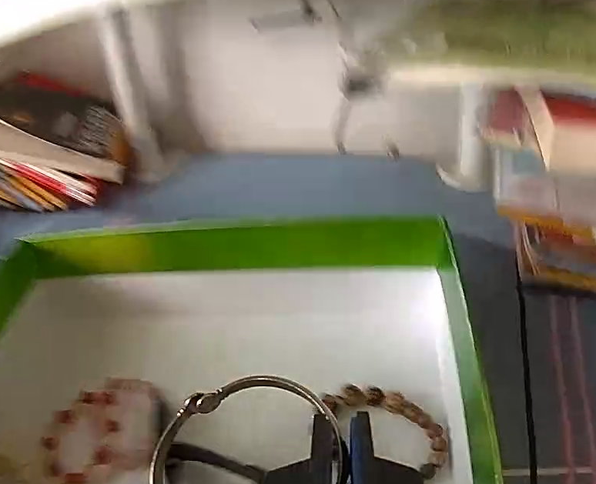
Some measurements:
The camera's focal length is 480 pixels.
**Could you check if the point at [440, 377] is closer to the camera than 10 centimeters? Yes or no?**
No.

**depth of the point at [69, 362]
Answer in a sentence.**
Seen from the camera, the point at [69, 362] lies at a depth of 29.4 centimeters.

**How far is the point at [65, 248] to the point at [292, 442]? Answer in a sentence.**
The real-world distance between the point at [65, 248] and the point at [292, 442] is approximately 19.1 centimeters.

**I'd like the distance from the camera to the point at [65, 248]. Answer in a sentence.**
The point at [65, 248] appears at a camera distance of 28.9 centimeters.

